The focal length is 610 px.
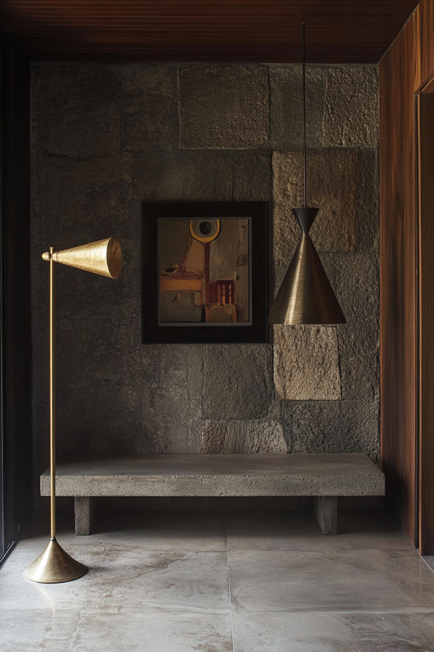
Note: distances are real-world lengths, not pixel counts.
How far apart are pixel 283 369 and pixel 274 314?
51 centimetres

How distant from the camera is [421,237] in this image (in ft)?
8.84

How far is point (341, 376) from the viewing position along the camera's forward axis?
3303 millimetres

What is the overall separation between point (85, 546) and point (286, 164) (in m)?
2.19

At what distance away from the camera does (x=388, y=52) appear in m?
3.11

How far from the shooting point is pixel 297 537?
295 centimetres

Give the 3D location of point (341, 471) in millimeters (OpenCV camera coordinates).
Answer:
(597, 699, 2908)

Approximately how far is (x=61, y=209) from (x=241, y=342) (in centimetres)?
121

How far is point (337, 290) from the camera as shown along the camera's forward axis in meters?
3.30

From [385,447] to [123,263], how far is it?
5.66 ft

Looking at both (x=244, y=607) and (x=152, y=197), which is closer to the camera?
(x=244, y=607)

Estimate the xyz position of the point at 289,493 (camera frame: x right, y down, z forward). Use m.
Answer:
(0.34, 0.79, 2.86)

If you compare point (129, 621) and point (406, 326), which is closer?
point (129, 621)

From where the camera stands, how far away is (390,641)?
2.03 m

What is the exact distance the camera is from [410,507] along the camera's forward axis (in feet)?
9.41

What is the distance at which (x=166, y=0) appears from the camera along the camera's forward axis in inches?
102

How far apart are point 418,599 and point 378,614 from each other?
0.22 metres

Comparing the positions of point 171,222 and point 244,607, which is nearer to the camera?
point 244,607

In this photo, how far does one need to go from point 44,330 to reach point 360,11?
2206mm

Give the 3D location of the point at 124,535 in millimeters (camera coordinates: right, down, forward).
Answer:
(-456, 1029, 2973)

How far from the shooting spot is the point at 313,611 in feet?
7.30
